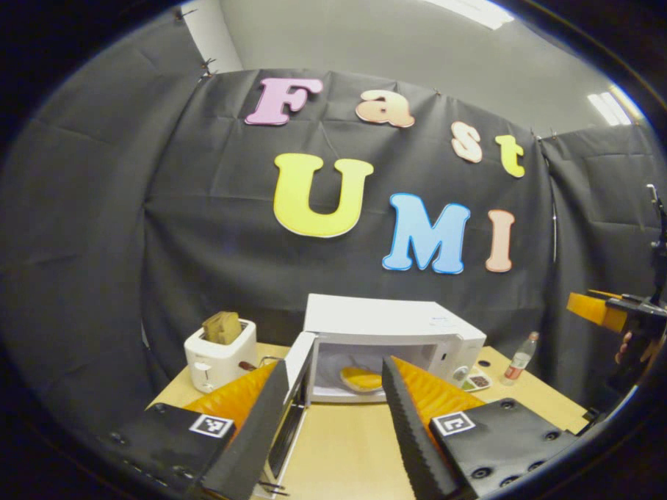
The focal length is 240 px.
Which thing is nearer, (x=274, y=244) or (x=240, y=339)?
(x=240, y=339)

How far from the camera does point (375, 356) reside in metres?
0.661

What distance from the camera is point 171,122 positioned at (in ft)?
2.087

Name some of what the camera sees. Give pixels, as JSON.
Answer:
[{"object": "pale wooden table", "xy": [343, 451]}, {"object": "microwave oven", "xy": [391, 345]}]

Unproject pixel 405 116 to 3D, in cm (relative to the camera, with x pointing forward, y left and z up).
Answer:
(85.3, -31.9, 67.8)

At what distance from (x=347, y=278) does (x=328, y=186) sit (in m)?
0.381

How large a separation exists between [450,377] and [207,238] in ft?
2.886

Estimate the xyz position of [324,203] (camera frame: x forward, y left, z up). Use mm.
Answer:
(816, 32, 189)

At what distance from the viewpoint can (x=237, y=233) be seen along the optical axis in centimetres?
74.6

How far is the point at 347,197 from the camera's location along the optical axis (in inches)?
32.01

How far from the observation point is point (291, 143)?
0.789 meters

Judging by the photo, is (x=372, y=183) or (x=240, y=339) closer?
(x=240, y=339)

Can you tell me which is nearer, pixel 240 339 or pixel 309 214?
pixel 240 339

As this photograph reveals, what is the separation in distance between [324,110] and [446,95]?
73.0 centimetres

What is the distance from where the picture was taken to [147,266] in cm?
68.0

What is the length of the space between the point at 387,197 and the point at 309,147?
36.0 cm

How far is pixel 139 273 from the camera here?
0.638 m

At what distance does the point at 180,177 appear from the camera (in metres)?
0.702
